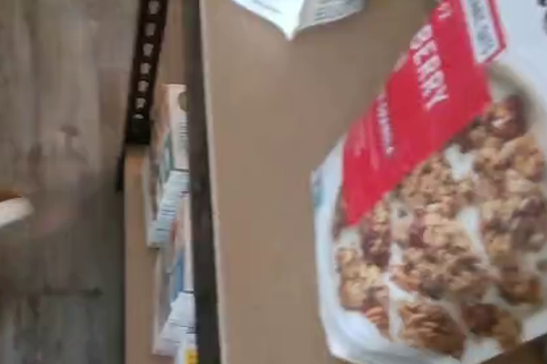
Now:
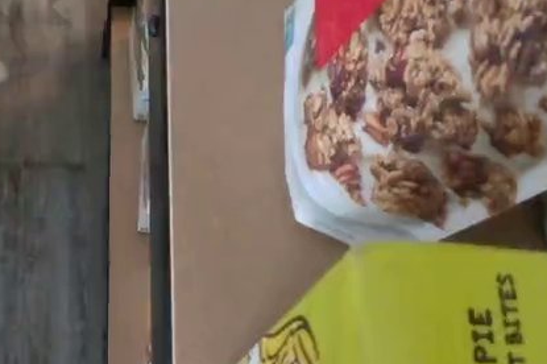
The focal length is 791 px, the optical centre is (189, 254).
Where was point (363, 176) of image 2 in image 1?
[391, 316]
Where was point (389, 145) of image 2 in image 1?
[414, 293]
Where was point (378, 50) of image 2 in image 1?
[401, 216]
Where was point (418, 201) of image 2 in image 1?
[439, 338]
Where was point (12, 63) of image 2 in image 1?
[35, 199]
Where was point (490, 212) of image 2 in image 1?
[502, 349]
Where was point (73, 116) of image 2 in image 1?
[88, 246]
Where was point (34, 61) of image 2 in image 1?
[53, 195]
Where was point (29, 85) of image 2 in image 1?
[48, 217]
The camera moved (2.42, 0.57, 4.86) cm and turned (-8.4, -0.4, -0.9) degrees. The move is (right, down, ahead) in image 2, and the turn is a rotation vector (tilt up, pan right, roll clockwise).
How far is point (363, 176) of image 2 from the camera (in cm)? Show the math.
Match in image 1: (391, 316)
Lens distortion: small
Corrected for the turn = (391, 316) rotated by (8.4, 0.4, 0.9) degrees = (397, 203)
Shift in x = 397 − 363 = 34 px
Pixels from centre = 397 − 189 = 208 px
Depth = (focal length × move right − pixels from centre × move ahead) ÷ shift = (791 × 2.42 − 208 × 4.86) ÷ 34 = (1914.22 − 1010.88) ÷ 34 = 903.34 ÷ 34 = 26.6 cm
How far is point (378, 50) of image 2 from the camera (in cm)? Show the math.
Match in image 1: (401, 216)
Lens distortion: small
Corrected for the turn = (401, 216) rotated by (8.4, 0.4, 0.9) degrees = (412, 101)
Shift in y = 101 − 50 = 51 px
Pixels from centre = 101 − 254 = -153 px
Depth = (focal length × move down − pixels from centre × move ahead) ÷ shift = (791 × 0.57 − (-153) × 4.86) ÷ 51 = (450.87 − (-743.58)) ÷ 51 = 1194.45 ÷ 51 = 23.4 cm
